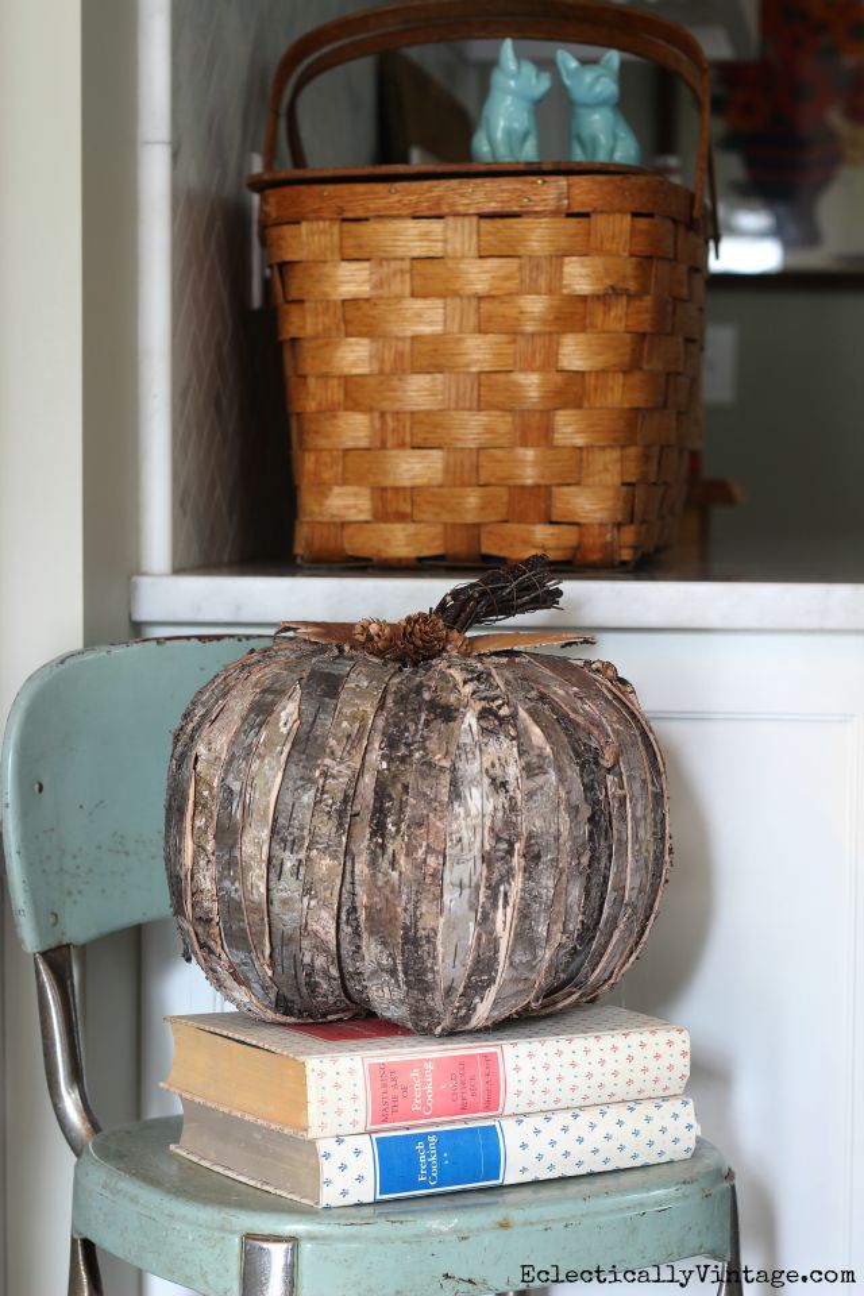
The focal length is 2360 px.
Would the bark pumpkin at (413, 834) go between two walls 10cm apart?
No
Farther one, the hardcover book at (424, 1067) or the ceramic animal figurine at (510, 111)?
The ceramic animal figurine
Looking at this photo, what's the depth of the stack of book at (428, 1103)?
135.5cm
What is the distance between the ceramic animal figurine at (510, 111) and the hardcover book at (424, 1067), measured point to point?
81.3cm
